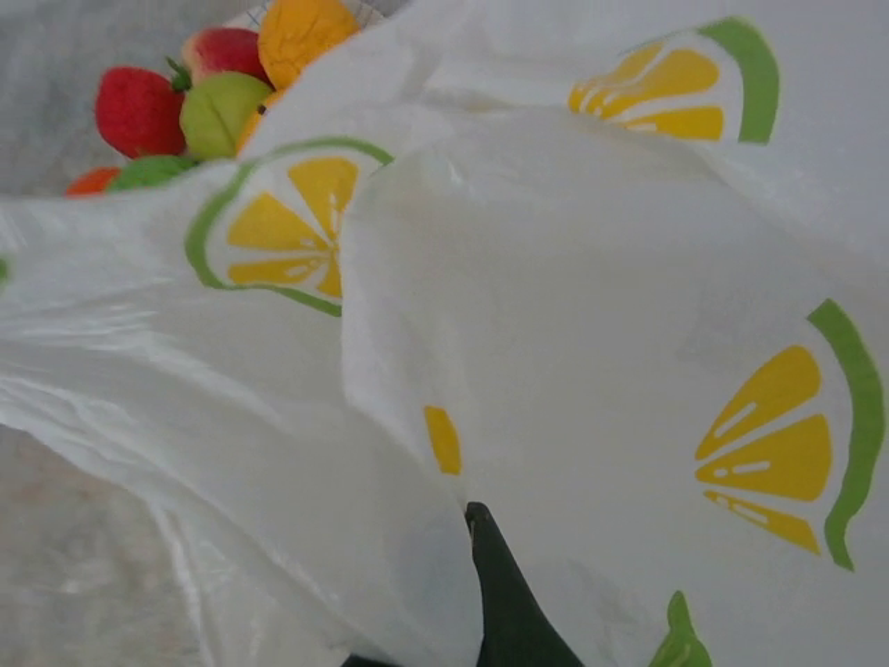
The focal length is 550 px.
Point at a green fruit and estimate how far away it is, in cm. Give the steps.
Location: (220, 104)
Endpoints: (193, 153), (241, 73)
Apparent span = sqrt((241 - 193)^2 + (153 - 73)^2) = 93 px
Actual span ≈ 5.7 cm
Depth = focal length * actual span / apparent span = 550 * 5.7 / 93 = 33.7 cm
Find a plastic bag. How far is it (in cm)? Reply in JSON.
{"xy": [625, 325], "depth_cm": 23.9}
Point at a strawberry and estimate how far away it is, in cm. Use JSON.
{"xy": [136, 103], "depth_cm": 37.0}
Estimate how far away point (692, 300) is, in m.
0.24
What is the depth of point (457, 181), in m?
0.24
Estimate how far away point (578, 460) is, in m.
0.22
